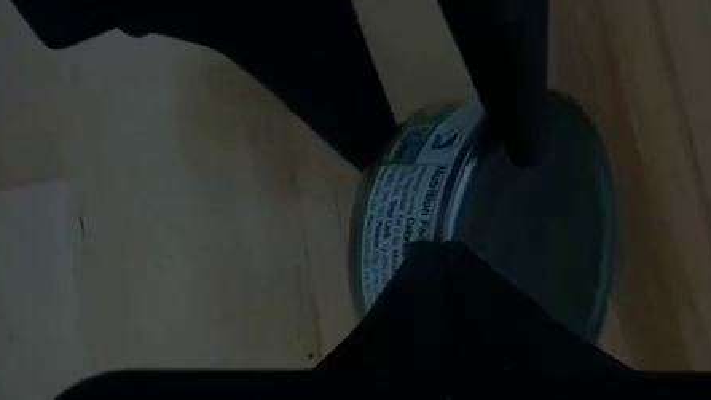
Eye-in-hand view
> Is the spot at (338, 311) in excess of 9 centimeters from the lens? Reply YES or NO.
YES
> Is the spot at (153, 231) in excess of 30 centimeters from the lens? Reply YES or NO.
NO
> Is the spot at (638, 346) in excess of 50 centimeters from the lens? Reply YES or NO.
NO
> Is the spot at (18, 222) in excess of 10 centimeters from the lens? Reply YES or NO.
YES
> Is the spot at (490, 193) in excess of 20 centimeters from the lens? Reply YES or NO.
NO
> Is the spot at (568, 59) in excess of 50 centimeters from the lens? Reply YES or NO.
NO
